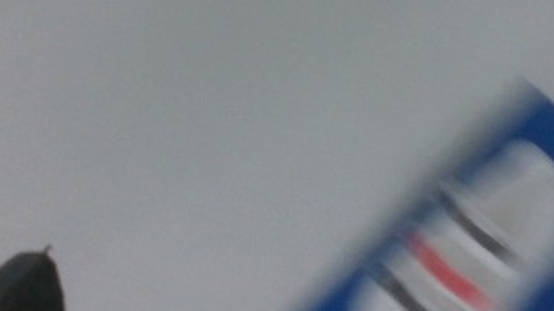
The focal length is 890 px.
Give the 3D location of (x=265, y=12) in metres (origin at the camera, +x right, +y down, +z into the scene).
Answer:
(-0.008, -0.092, 0.568)

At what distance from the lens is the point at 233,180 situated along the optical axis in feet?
1.663

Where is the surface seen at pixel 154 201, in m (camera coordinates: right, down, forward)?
(-0.069, 0.026, 0.509)

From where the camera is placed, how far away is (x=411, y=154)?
48.8 cm

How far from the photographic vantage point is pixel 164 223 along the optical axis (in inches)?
19.70

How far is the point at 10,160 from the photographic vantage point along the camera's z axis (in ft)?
1.769

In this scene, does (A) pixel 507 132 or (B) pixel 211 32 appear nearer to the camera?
(A) pixel 507 132

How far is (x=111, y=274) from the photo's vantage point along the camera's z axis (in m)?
0.489

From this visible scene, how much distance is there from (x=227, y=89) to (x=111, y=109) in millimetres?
72

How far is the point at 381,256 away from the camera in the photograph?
455 mm

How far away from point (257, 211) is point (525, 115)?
0.516 feet

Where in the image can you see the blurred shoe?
(454, 270)

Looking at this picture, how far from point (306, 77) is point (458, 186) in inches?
4.71

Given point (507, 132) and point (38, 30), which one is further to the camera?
point (38, 30)

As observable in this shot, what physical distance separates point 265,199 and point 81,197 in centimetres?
10.7

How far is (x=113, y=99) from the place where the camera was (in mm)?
552

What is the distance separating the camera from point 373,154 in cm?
49.3
